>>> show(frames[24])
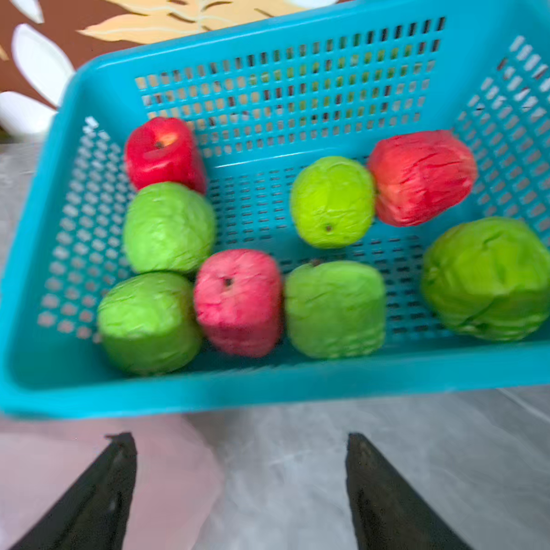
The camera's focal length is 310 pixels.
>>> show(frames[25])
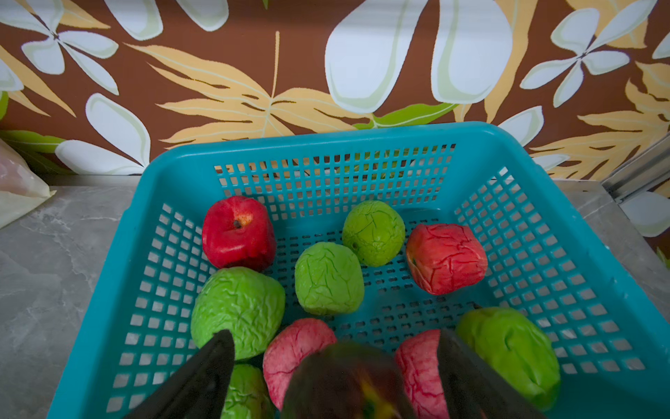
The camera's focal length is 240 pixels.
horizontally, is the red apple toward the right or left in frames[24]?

Left.

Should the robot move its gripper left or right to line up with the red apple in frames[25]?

Right.

